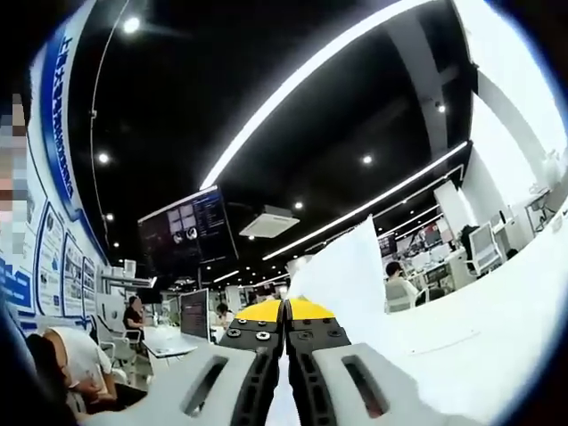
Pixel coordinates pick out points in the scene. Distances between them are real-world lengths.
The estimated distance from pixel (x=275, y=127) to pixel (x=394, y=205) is 4.44 meters.
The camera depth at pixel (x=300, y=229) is 5.05 meters.
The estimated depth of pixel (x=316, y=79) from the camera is 1.75 meters.
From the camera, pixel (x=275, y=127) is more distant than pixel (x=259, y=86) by 0.56 meters.
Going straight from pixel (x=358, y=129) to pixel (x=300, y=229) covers 3.14 meters.
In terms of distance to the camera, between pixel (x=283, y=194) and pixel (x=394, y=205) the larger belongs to pixel (x=394, y=205).
